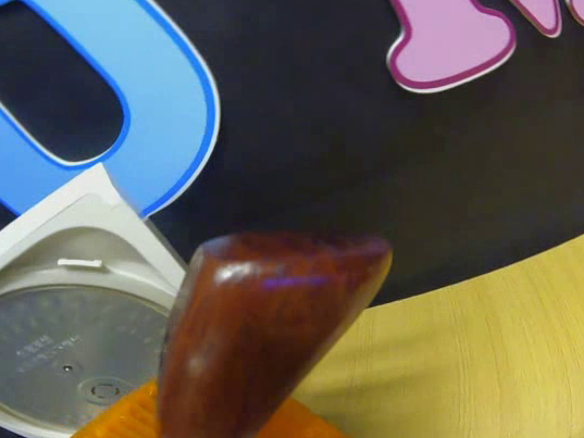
Q: As seen in the photo, which lies farther from the camera: the surface at x=227, y=152 or the surface at x=431, y=188?
A: surface at x=431, y=188
Q: As seen in the photo, which lies farther from the camera: the surface at x=424, y=240 or the surface at x=97, y=15?
A: surface at x=424, y=240
Q: As seen in the photo, which lies farther from the camera: the surface at x=451, y=383 or the surface at x=290, y=124?
A: surface at x=451, y=383
Q: How far is the surface at x=215, y=434 from where the picture was taken, in centimeters? No need to be exact. Leave out the unit.
A: 6
Q: How far is the surface at x=97, y=15 located from the surface at x=215, y=434, in centimeters? No need to be exact. Leave out the unit.
A: 26
Q: What's the distance between the surface at x=227, y=152 and the surface at x=424, y=240, in centimeters? No need to be exact. Leave out the unit.
A: 23
